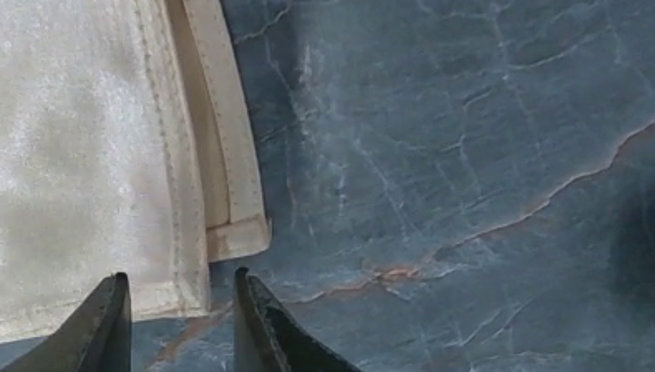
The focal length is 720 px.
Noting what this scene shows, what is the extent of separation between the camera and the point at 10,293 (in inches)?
6.87

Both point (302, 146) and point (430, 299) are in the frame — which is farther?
point (430, 299)

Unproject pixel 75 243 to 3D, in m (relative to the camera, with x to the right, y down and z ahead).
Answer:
(-0.063, 0.014, 0.172)

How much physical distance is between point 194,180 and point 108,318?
2.37 inches

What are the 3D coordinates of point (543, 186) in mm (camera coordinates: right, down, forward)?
(50, 0, 184)

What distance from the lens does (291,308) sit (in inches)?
7.46

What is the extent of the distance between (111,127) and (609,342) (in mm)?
144

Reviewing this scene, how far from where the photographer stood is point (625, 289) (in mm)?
201

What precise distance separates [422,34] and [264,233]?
5.9cm

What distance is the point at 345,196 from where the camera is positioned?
0.582ft

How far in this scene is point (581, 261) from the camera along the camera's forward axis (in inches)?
7.68

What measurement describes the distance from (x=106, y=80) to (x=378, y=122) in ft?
0.206

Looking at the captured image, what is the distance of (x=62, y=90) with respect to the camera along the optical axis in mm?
155

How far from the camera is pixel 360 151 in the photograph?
0.173 m

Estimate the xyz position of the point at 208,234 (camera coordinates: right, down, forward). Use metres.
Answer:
(-0.030, 0.012, 0.175)

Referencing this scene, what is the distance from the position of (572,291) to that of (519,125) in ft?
0.166

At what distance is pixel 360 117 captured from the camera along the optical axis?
16.9cm

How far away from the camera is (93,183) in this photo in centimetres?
16.6

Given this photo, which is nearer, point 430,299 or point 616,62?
point 616,62

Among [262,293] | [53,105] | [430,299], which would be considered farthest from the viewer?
[430,299]

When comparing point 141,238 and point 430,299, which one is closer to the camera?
point 141,238

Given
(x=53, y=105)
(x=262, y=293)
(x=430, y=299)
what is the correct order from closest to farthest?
(x=262, y=293), (x=53, y=105), (x=430, y=299)
